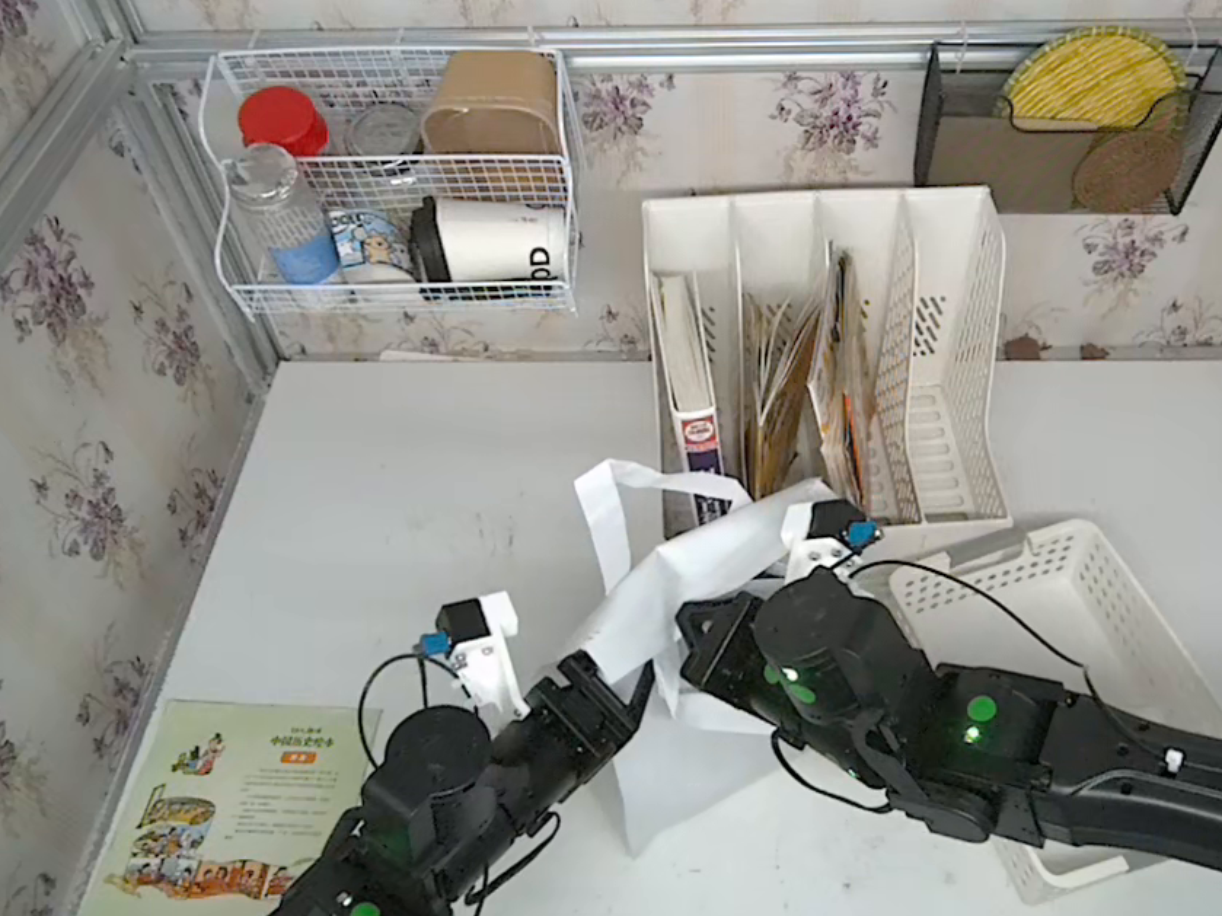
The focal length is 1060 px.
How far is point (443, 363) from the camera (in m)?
1.240
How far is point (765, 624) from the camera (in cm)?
56.1
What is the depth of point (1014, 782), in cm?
51.8
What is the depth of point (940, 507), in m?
1.076
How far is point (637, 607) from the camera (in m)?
0.728
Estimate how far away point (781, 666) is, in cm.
54.5
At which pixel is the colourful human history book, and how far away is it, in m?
(841, 347), 0.923 m
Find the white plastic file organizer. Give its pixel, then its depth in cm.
(852, 337), 90.2 cm
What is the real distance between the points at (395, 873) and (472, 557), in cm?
48.4
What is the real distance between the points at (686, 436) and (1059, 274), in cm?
55.9
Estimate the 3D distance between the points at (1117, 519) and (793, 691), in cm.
64.5
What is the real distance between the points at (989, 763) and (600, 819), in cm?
43.2
